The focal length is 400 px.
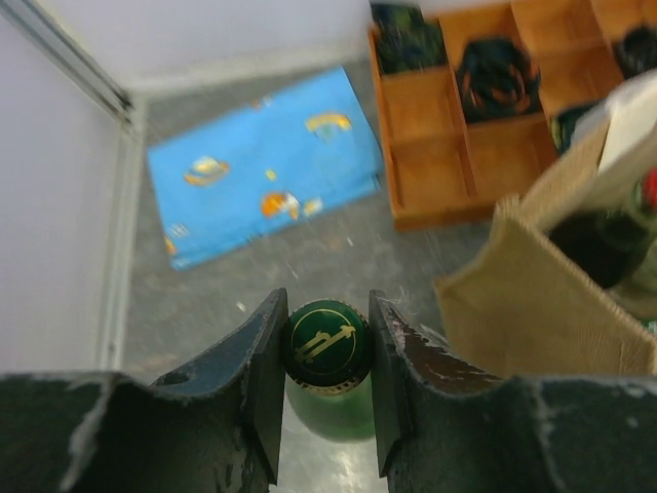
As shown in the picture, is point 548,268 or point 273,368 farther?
point 548,268

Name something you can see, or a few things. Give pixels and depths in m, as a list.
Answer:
- blue pouch (257, 174): 0.496 m

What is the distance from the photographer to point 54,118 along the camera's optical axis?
1.651 feet

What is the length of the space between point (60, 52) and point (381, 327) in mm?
603

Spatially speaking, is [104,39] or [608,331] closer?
[608,331]

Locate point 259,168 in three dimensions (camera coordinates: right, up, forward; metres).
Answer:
(-0.094, 0.095, 0.498)

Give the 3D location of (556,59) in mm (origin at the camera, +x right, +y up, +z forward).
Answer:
(250, 210, 447)

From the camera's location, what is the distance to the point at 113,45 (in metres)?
0.527

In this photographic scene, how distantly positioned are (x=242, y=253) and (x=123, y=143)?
0.920 feet

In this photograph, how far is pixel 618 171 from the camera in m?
0.206

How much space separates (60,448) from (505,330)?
13.44 inches

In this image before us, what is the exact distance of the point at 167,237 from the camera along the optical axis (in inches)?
18.99

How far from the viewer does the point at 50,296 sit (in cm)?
46.7

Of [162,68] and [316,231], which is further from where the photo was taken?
[162,68]

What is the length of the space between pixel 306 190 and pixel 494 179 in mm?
214

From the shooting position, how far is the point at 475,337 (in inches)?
14.85

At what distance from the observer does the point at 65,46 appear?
0.506m

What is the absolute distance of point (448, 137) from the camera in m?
0.434
